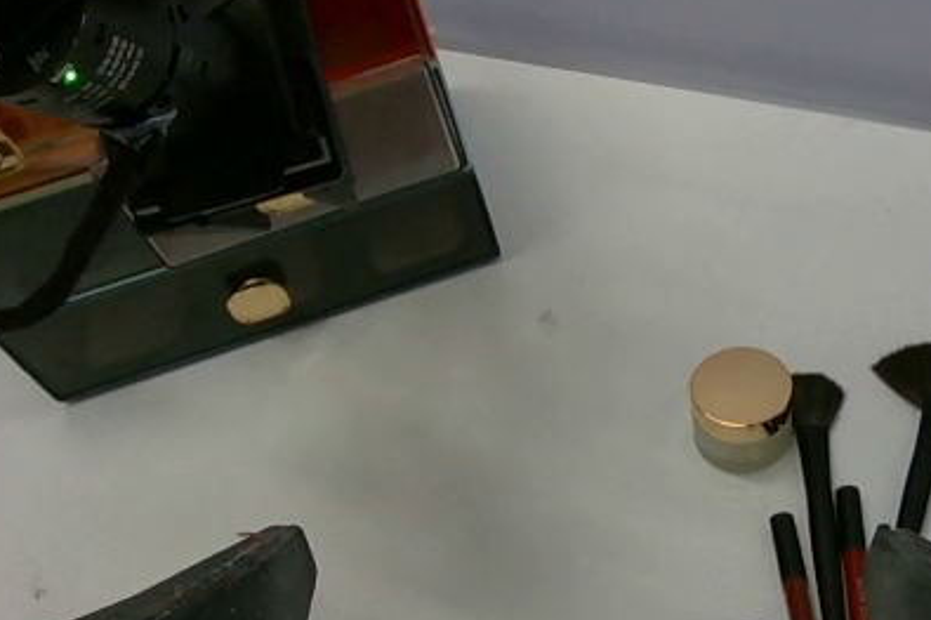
<question>After a pan to centre the gold-lidded jar that goes twice as far as needed, on which side of centre does the gold-lidded jar end up, right or left?</question>
<answer>left</answer>
<question>A hand reaching in from which edge of the photo is less likely to knock the makeup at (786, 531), right or left?</question>
<answer>left</answer>
